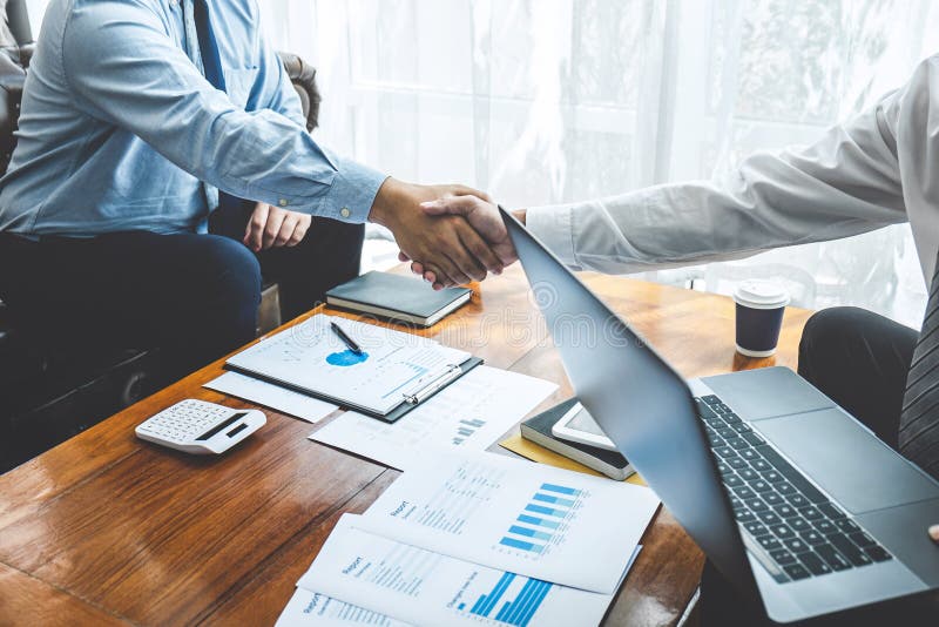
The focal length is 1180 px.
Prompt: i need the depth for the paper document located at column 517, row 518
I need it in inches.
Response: about 43.7 inches

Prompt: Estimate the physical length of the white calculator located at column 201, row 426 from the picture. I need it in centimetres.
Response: about 13.9 centimetres

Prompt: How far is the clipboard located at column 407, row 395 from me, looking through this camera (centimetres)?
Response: about 132.8 centimetres

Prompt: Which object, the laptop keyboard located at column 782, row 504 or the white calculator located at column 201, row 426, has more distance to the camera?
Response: the white calculator

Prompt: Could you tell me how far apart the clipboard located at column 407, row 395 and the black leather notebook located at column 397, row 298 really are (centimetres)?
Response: about 30.7 centimetres

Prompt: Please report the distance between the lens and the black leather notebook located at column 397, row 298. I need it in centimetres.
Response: about 161.2 centimetres

